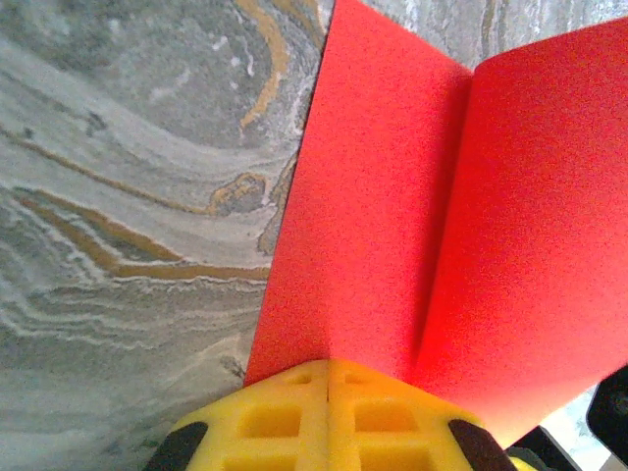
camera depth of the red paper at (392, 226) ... 8.5 centimeters
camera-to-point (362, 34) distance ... 6.4 centimeters
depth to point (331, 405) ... 6.8 centimeters
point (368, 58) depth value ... 6.7 centimeters
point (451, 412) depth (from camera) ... 6.5 centimeters
